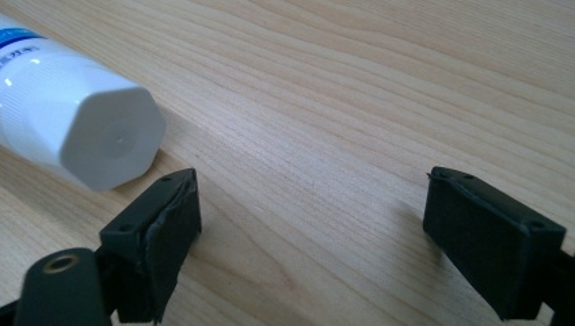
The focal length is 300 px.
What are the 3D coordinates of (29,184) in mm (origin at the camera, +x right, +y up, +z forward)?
(-98, -8, 111)

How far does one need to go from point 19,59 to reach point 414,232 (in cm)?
13.7

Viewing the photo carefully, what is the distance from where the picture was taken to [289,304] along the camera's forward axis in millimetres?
93

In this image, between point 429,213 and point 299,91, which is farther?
point 299,91

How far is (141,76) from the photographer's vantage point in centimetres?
13.9

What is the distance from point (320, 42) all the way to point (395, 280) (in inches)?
4.51

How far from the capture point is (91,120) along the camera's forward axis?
3.22 inches

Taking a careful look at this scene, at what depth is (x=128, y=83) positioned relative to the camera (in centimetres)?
9.0

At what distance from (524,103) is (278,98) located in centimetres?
11.0

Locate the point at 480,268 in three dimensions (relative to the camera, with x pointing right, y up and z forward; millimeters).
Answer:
(46, -25, 69)

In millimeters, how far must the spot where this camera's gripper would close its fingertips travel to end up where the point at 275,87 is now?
49

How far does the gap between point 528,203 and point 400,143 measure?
5.1 cm

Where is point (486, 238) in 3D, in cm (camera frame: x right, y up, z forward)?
(4.6, -1.7, 6.7)

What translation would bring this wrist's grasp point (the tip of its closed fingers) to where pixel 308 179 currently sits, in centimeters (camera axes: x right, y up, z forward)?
(-0.1, 0.0, 0.1)

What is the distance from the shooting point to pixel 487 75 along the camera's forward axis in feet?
0.46

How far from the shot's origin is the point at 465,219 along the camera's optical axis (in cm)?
7.3

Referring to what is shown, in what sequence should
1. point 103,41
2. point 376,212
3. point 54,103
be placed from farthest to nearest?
point 103,41 > point 376,212 > point 54,103

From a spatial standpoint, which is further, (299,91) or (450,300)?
(299,91)

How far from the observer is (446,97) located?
13.3 cm

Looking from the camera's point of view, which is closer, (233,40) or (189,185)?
(189,185)

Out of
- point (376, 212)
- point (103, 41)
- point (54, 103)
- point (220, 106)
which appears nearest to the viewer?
point (54, 103)

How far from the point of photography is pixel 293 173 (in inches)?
4.52

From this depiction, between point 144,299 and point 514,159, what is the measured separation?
0.14 meters

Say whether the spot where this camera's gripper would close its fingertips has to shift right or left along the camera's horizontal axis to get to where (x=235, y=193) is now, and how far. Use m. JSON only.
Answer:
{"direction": "left", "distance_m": 0.028}

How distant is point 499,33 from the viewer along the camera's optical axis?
153 millimetres

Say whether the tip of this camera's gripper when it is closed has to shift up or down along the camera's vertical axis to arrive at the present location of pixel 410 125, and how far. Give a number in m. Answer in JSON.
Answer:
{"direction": "up", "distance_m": 0.022}

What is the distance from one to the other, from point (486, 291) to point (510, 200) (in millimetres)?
22
